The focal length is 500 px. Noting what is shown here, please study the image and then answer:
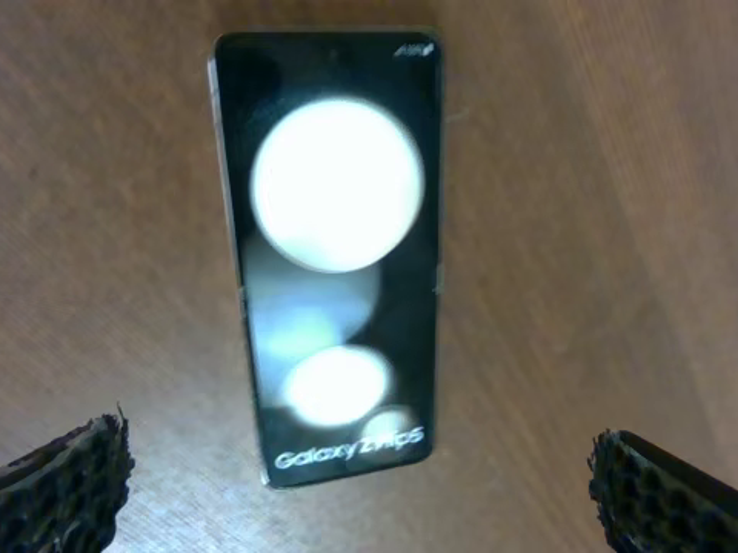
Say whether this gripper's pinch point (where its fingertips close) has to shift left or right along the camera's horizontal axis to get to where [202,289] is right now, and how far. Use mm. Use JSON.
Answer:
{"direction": "left", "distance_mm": 58}

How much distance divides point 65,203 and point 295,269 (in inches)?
2.93

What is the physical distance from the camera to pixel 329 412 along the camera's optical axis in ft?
0.62

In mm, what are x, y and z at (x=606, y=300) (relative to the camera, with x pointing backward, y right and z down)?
(-224, 107, 11)

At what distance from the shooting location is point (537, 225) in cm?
20.3

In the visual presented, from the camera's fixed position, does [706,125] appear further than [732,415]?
No

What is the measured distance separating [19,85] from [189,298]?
80 mm

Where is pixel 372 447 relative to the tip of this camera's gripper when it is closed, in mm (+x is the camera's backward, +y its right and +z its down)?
(-105, 2, 35)

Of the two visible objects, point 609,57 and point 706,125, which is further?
point 706,125

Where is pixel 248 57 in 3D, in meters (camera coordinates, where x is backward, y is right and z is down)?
(-0.146, -0.035, -0.064)

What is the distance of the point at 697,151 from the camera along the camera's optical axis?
21.2 cm

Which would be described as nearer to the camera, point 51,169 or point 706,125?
point 51,169

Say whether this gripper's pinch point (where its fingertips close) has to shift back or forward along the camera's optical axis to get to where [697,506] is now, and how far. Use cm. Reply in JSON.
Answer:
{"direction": "back", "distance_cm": 2.5}

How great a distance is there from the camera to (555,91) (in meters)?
0.19

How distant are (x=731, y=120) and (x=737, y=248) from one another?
0.204 feet

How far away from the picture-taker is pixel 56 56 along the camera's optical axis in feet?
0.47

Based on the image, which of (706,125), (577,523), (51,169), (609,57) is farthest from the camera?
(577,523)

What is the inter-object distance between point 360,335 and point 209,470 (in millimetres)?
83

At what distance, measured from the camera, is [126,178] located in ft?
0.52

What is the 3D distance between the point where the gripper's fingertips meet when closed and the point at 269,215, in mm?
90

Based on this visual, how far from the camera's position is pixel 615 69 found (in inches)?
7.51

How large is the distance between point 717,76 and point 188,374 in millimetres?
242

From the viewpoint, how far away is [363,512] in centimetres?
22.5

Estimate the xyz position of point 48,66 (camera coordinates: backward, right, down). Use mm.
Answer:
(-143, -93, -61)

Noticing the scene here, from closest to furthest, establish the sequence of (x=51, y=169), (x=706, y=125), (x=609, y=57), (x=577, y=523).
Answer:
(x=51, y=169)
(x=609, y=57)
(x=706, y=125)
(x=577, y=523)

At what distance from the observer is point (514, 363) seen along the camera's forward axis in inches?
8.74

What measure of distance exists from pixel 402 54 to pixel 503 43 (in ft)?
0.14
